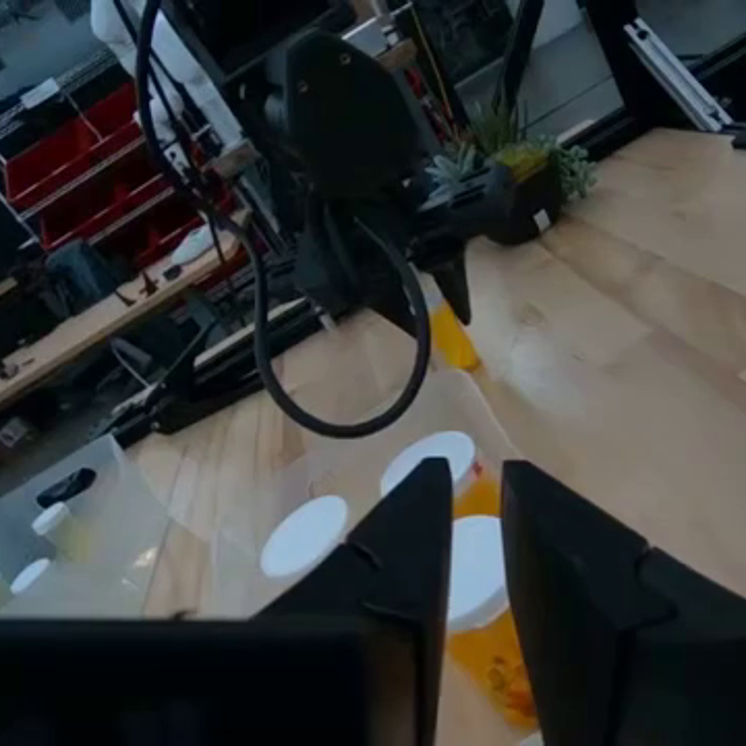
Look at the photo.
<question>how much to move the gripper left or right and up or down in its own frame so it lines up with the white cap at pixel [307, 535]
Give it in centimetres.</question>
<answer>left by 6.2 centimeters, then down by 10.7 centimeters</answer>
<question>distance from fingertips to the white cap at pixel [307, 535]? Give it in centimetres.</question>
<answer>19.8 centimeters</answer>
